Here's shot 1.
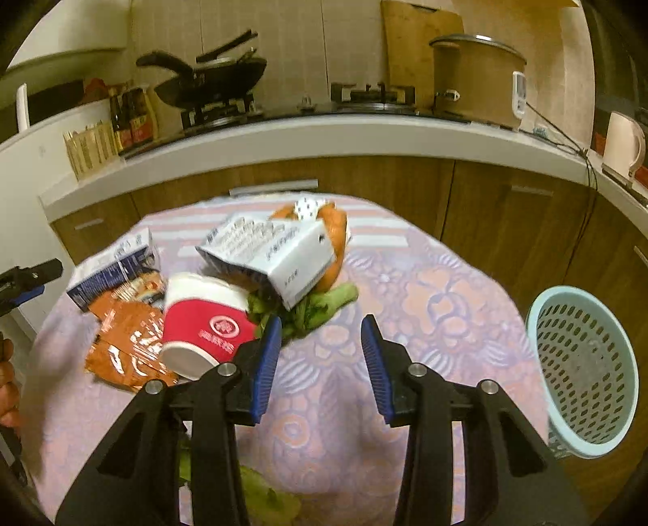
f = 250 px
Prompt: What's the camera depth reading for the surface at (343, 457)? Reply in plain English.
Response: Maybe 0.11 m.

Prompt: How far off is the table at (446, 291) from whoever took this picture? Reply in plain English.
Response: Roughly 0.21 m from the viewpoint.

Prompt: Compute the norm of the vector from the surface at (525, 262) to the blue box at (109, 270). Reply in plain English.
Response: approx 0.79 m

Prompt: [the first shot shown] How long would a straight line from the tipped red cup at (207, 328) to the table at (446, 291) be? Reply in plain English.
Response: Straight line: 0.20 m.

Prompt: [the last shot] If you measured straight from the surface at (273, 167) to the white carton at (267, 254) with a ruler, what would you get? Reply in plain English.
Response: Around 0.25 m, point to point.

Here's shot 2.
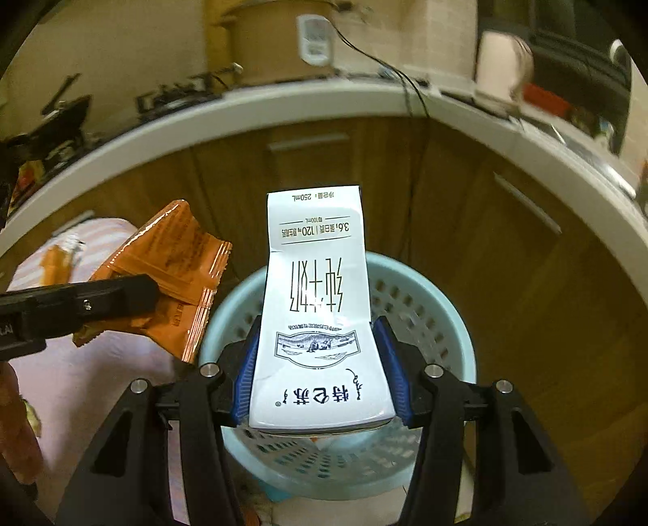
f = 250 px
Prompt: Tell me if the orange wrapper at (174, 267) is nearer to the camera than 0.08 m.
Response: Nope.

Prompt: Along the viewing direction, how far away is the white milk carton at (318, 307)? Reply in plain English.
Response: 0.12 m, roughly.

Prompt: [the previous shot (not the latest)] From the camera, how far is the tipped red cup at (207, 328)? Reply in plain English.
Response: Approximately 0.14 m.

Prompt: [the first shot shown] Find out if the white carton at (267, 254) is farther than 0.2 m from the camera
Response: Nope.

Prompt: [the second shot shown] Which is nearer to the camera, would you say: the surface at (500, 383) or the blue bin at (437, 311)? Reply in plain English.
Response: Going with the surface at (500, 383).

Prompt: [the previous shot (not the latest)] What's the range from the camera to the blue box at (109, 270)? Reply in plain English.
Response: It's roughly 0.20 m from the lens.

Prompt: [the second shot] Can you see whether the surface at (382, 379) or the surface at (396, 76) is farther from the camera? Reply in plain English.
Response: Farther: the surface at (396, 76)

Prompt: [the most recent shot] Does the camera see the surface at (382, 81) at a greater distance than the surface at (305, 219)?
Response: Yep.

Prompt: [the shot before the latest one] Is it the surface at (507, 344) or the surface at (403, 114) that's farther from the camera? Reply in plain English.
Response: The surface at (403, 114) is the more distant one.

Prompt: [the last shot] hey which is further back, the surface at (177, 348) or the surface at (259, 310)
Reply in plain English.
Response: The more distant is the surface at (259, 310).

